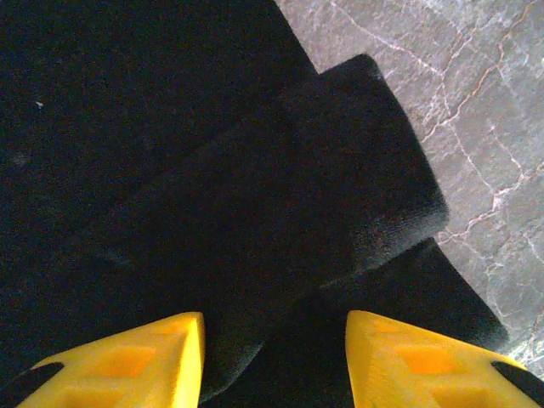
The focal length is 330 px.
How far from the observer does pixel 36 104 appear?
0.082m

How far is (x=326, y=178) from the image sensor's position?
0.088 meters

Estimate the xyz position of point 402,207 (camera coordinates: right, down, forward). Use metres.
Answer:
(0.034, 0.002, 0.088)

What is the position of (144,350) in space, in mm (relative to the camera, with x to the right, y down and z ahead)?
(-28, 32, 70)

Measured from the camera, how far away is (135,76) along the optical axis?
8.4cm

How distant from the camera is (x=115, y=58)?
0.083 meters

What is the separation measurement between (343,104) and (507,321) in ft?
0.307

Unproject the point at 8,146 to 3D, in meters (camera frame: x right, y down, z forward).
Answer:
(-0.067, -0.014, 0.083)

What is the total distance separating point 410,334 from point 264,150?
0.056m

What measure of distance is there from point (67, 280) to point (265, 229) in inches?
2.13

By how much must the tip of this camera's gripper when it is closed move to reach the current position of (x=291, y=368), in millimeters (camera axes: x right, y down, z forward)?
(4, 13, 2)

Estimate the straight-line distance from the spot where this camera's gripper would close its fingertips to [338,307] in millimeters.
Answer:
18

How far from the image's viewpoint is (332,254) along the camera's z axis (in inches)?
3.50

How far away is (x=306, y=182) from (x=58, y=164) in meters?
0.065

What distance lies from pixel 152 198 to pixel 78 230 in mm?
22

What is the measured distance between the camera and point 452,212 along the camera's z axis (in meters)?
0.102

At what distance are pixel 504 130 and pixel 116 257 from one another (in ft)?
0.390

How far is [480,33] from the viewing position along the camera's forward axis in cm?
9.5

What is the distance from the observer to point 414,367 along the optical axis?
72mm

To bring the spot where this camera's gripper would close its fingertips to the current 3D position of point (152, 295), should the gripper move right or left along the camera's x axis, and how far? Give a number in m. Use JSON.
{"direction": "left", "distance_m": 0.034}

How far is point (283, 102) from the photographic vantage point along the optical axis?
87mm

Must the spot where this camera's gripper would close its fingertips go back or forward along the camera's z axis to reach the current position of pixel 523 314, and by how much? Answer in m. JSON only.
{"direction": "forward", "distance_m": 0.019}
